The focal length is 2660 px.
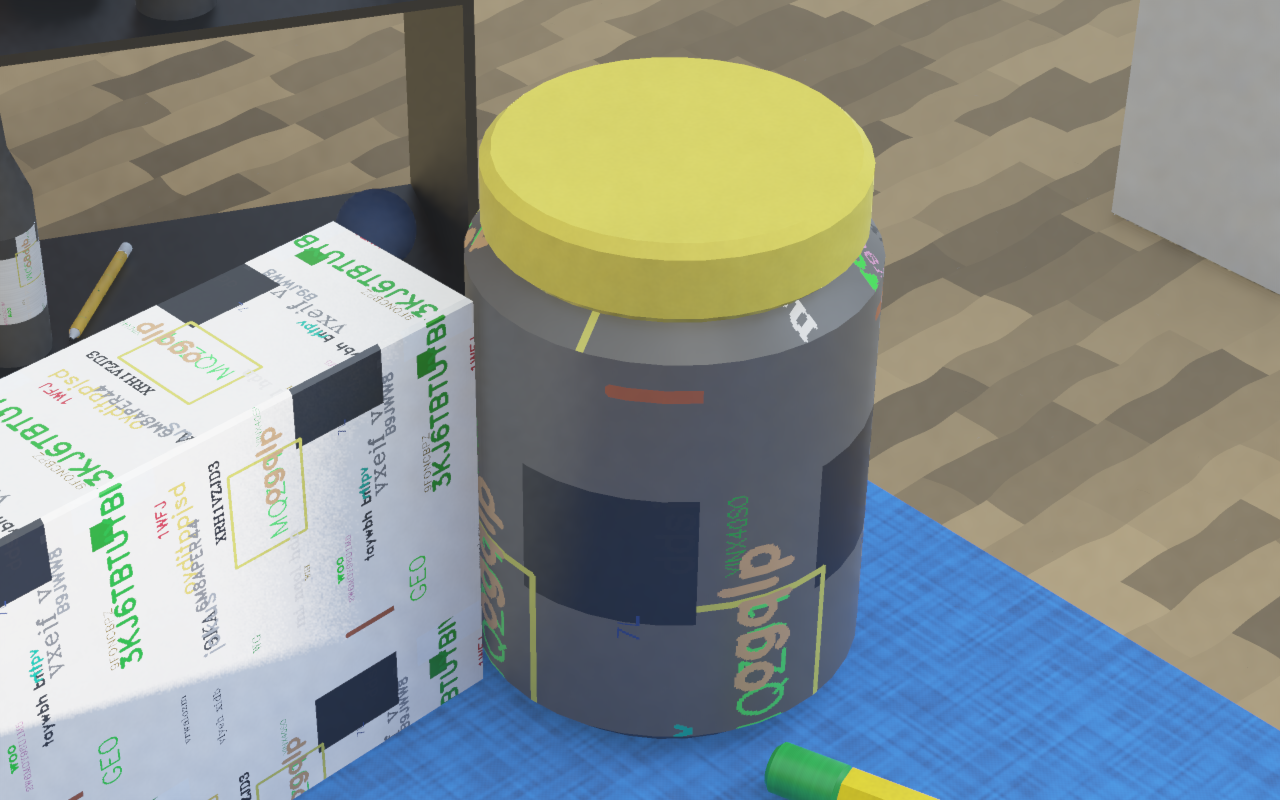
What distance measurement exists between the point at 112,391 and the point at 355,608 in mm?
62

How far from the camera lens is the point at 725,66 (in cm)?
46.6

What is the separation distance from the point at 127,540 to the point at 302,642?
50mm

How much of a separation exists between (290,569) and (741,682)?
84 millimetres

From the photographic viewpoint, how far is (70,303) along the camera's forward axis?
2141mm

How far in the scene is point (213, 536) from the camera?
0.42m

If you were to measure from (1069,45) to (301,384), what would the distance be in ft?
7.24

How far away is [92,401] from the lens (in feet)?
1.37

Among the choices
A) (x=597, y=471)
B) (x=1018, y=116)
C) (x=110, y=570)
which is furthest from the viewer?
(x=1018, y=116)

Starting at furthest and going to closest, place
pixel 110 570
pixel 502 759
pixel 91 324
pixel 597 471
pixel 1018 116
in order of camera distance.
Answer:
pixel 1018 116 → pixel 91 324 → pixel 502 759 → pixel 597 471 → pixel 110 570

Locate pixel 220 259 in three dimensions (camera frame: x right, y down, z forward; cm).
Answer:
(-34.7, -11.6, 219.9)

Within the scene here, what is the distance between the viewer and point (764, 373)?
43.0cm

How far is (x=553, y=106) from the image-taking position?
0.45 metres

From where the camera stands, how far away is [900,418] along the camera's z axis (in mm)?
2042

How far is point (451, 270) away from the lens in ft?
7.18

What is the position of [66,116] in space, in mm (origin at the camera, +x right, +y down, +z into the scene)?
(-521, -257, 2411)

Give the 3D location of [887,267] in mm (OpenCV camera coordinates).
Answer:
(207, -111, 2220)

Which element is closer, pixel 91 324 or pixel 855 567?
pixel 855 567

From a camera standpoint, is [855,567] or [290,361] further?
[855,567]

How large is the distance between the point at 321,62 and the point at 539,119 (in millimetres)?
2089

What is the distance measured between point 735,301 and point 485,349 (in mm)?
48

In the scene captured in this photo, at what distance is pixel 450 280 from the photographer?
2177 millimetres
